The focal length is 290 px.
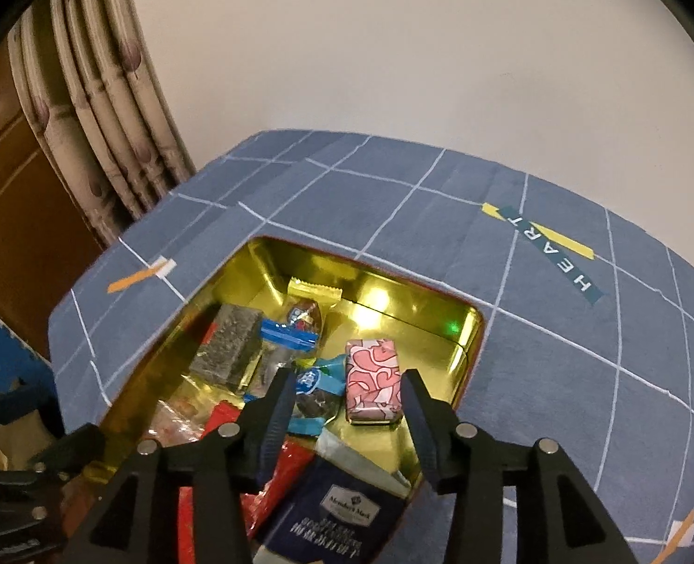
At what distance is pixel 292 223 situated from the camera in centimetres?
30.1

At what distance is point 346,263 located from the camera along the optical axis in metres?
0.185

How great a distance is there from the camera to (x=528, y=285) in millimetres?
208

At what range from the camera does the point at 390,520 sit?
10.8 centimetres

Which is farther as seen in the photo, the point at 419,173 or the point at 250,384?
the point at 419,173

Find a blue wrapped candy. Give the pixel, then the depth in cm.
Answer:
(315,391), 14.9 cm

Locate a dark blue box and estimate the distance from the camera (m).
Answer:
[343, 522], 0.103 m

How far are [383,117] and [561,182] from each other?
283mm

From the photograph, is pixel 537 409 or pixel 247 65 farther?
pixel 247 65

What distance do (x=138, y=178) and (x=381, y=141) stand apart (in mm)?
830

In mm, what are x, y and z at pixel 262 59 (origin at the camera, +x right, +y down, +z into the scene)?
(-164, -439, 418)

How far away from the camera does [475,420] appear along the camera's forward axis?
14.9 centimetres

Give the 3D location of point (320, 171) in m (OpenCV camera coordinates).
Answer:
(-0.036, -0.150, 0.370)

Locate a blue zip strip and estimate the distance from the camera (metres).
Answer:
(288, 338), 0.179 metres

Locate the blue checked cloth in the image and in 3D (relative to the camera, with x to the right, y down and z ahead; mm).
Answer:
[585,373], at (176, 64, 149)

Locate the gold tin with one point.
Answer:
(469, 330)

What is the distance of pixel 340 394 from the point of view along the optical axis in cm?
15.3

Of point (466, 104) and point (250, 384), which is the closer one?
point (250, 384)

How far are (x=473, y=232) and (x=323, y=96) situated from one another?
14.32 inches

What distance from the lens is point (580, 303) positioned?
0.612ft

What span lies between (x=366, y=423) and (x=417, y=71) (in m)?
0.419

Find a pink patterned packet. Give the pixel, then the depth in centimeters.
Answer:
(374, 380), 15.0 centimeters

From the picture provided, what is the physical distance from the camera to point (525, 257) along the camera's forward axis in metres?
0.228
